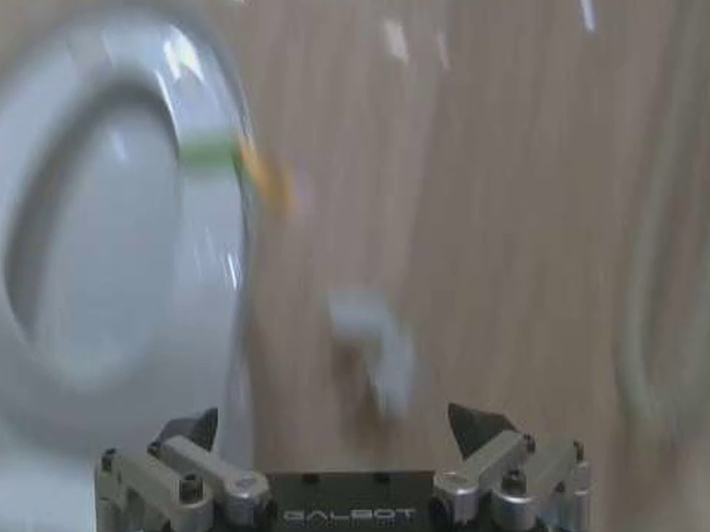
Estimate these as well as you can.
camera to the spot at [319, 183] distance pls
In mm, please. Write numbers in words.
nine hundred seventeen millimetres
Taking depth into account, what's the distance between the spot at [479, 221] and the spot at [432, 12] (mm)? Write numbers in words.
four hundred fifty-four millimetres
Please report the distance between the lens and the spot at [360, 371]. In mm, please. Write numbers in words.
nine hundred millimetres
The spot at [645, 268] is how far from the spot at [360, 371] (mm)? Write numbers in words.
five hundred ninety-nine millimetres
Checking: how far is the spot at [319, 183] from the spot at [538, 310] (mm)? Write numbers in words.
five hundred twenty-eight millimetres
